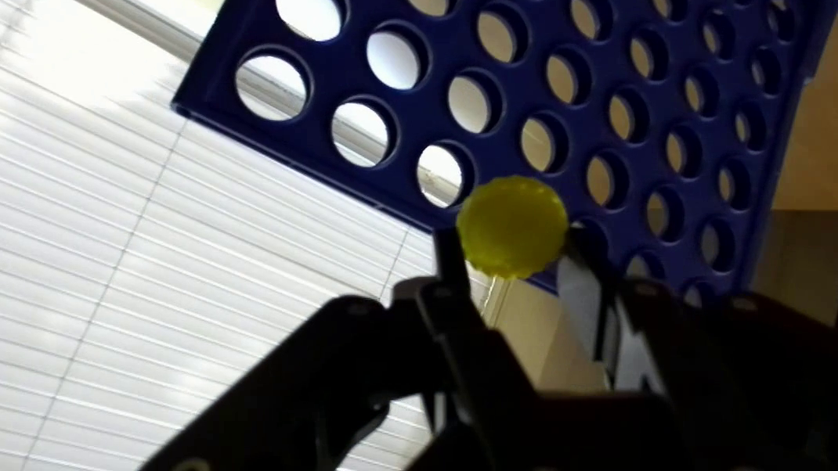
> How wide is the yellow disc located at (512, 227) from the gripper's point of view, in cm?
3.0
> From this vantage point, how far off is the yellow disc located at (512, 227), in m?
0.159
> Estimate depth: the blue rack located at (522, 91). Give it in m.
0.237
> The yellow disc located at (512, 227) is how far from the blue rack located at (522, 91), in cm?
9.5
